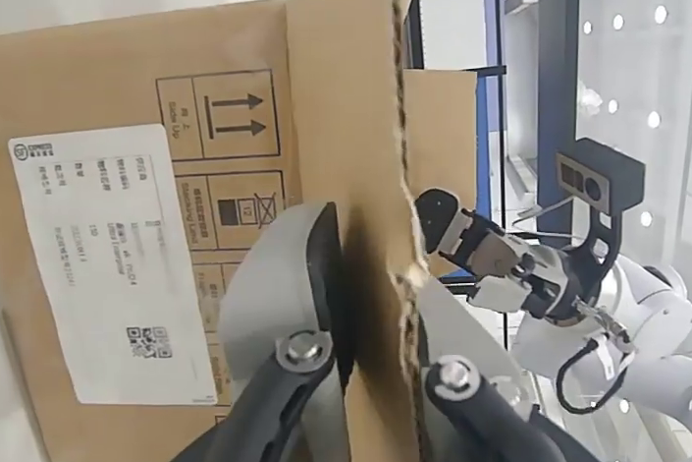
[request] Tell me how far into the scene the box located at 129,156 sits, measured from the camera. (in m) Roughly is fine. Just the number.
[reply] 0.18
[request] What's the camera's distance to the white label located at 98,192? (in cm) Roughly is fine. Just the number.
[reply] 18
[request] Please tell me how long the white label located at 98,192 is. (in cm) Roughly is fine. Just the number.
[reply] 12
